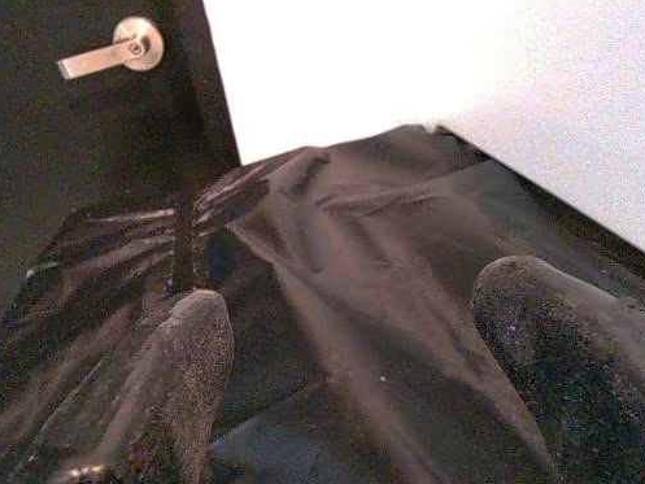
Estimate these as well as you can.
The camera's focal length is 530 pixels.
the depth at the point at (567, 437)? Measure in m. Tell me briefly.
Relative to the camera, the point at (567, 437) sits at a depth of 0.077 m.
depth of the point at (64, 40)
Measure in m. Tell me briefly.
Along the camera's viewing axis, the point at (64, 40) is 0.568 m out.
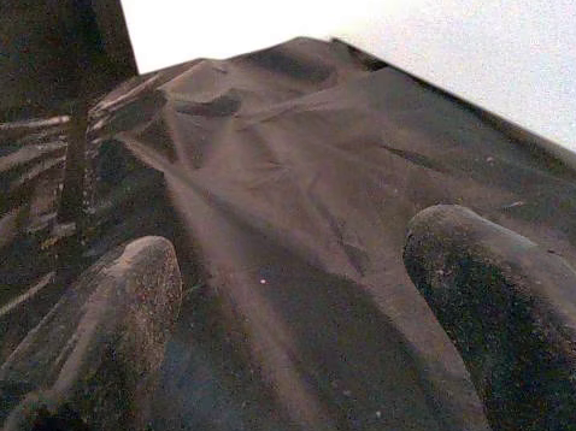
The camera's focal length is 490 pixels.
the depth at the point at (535, 204)? Measure in m. Tell me briefly.
Relative to the camera, the point at (535, 204) sits at a depth of 0.270 m.
depth of the point at (378, 119)
Measure in m. Tell me briefly.
Along the camera's viewing axis, the point at (378, 119) is 0.344 m out.
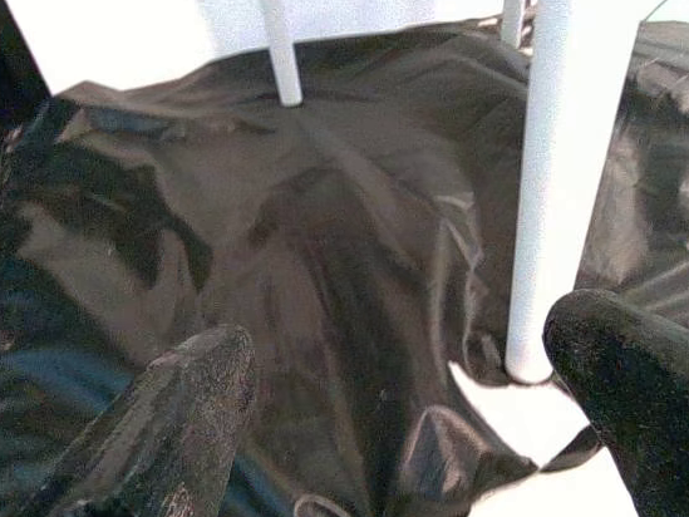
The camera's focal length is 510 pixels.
the depth at the point at (227, 464)? Measure in m. Tell me briefly.
Relative to the camera, the point at (227, 464) sits at a depth of 0.086 m.
depth of the point at (526, 446)
Measure in m. Tell me briefly.
Along the camera's viewing axis, the point at (526, 446) is 0.222 m out.
